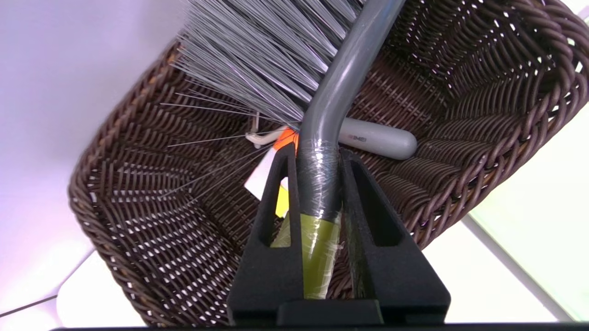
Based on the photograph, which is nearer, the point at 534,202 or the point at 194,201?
the point at 534,202

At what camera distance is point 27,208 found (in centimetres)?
23.9

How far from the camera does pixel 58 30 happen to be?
16.0 centimetres

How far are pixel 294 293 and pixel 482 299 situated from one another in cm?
23.1

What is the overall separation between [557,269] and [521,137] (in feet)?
0.462

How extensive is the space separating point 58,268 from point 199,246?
0.206 m

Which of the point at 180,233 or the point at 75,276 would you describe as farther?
the point at 75,276

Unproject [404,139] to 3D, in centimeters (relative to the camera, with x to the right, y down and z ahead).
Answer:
(8.1, -2.0, 21.6)

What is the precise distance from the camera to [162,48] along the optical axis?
0.695 feet

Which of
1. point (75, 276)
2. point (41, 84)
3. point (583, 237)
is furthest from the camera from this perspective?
point (75, 276)

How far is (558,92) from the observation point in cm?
13.9

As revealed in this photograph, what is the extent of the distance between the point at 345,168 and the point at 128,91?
176 mm

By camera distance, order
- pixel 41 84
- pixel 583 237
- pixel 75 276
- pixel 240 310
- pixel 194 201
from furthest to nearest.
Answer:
pixel 75 276
pixel 194 201
pixel 583 237
pixel 41 84
pixel 240 310

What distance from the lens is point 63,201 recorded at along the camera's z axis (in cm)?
26.2

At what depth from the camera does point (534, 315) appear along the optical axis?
22.1cm

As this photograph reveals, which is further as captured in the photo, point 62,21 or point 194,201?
point 194,201

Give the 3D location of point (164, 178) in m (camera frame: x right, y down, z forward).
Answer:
(-0.120, 0.010, 0.274)

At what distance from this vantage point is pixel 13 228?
24.6 cm

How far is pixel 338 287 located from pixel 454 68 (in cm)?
17.5

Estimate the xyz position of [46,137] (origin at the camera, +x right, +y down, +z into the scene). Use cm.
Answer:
(-17.2, -2.1, 20.4)

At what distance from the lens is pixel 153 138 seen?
9.35 inches

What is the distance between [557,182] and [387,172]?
0.407ft

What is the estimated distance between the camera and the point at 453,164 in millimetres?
172
